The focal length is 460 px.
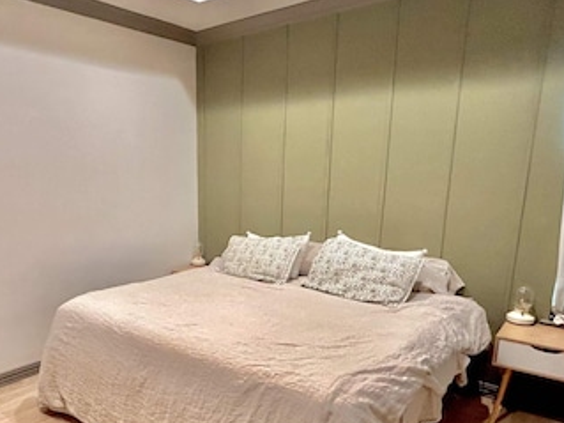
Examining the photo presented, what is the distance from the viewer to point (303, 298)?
263 centimetres

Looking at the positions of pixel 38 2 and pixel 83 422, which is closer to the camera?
pixel 83 422

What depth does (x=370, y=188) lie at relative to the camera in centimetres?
322

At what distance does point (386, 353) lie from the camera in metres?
1.84

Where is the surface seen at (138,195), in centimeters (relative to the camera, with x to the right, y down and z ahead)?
(-112, -11, 344)

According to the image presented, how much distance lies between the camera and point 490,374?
9.55 feet

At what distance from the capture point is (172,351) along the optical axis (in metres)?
1.81

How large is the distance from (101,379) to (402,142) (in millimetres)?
2280

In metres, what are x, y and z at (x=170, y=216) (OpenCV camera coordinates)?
(-0.95, 0.06, 3.73)

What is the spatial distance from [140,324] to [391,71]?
2199 mm

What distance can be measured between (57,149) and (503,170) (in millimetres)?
2650

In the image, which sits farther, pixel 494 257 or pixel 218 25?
pixel 218 25

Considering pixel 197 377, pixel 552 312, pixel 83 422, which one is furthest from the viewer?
pixel 552 312

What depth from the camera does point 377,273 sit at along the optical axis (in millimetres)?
2728

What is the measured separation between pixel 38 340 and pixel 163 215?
1.39 metres

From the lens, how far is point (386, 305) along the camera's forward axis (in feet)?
8.45

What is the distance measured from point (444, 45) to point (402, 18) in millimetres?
316

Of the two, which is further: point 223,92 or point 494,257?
point 223,92

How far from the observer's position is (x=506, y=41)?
286 centimetres

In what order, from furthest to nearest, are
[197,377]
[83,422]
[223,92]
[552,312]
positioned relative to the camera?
[223,92]
[552,312]
[83,422]
[197,377]

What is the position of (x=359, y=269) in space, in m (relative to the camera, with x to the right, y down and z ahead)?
(0.43, 0.36, 2.78)

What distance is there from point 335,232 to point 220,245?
1089 mm

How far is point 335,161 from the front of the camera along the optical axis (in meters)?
3.35
